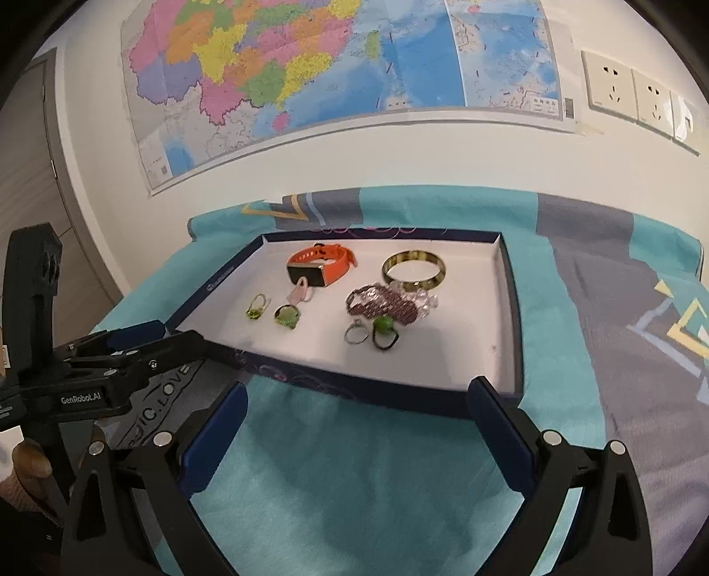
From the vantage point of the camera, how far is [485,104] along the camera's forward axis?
0.799 ft

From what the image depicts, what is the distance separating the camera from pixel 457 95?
0.819ft

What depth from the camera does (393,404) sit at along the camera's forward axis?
0.150m

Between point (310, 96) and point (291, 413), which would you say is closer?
point (291, 413)

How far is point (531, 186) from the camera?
28.5cm

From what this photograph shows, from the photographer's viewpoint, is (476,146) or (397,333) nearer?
(397,333)

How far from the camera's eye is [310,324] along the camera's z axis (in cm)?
23.1

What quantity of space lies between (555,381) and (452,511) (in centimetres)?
10.7

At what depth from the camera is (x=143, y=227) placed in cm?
67.4

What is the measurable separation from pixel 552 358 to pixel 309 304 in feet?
0.694

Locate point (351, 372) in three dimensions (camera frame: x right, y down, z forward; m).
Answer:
(-0.003, 0.046, 0.184)

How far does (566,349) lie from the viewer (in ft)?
0.508

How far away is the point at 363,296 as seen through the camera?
0.233 meters

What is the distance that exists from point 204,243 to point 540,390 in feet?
1.937

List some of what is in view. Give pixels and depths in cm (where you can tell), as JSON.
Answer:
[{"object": "silver ring", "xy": [356, 333]}, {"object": "yellow-green charm", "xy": [257, 308], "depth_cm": 26.0}, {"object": "orange smartwatch", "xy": [321, 266], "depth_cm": 25.4}, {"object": "green-stone ring", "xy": [287, 316]}, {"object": "green-brown bangle", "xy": [414, 268]}, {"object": "shallow navy-rimmed tray", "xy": [510, 284], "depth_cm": 18.6}]

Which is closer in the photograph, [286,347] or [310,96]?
[286,347]

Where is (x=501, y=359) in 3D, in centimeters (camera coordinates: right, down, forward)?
(10.0, 3.6, 16.4)

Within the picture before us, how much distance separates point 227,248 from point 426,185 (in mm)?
341
